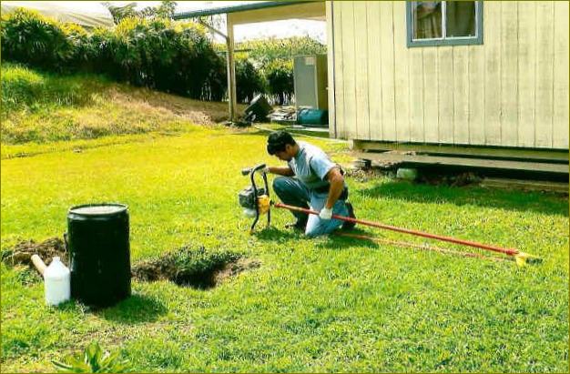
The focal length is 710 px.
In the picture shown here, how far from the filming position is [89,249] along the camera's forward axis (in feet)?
17.9

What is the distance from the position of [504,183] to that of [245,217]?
153 inches

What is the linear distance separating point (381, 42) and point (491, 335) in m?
6.29

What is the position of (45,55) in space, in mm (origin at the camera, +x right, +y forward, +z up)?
(-6434, 19078, 3554)

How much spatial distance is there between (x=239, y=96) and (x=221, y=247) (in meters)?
17.3

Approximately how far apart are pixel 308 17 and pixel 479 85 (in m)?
9.73

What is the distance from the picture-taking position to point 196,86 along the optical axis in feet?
74.4

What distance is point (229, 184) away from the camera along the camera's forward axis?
34.3 ft

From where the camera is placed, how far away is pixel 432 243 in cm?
703

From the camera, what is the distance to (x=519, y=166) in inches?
376

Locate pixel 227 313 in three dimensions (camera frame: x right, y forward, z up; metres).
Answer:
(-0.43, 5.28, -0.94)

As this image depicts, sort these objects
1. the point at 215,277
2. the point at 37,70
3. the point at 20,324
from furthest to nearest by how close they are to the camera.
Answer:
the point at 37,70 → the point at 215,277 → the point at 20,324

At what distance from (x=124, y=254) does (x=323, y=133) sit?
11.9m

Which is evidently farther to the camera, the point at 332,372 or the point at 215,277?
the point at 215,277

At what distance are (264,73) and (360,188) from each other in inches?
581

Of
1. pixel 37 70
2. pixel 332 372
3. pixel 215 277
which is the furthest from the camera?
pixel 37 70

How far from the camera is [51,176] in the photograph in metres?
11.4

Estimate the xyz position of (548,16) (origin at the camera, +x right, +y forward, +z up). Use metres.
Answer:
(3.24, 8.72, 2.09)

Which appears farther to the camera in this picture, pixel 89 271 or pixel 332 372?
pixel 89 271

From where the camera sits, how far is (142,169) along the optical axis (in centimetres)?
1202

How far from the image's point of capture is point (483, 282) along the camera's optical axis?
227 inches

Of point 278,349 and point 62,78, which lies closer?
point 278,349

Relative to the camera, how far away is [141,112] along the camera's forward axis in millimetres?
18359
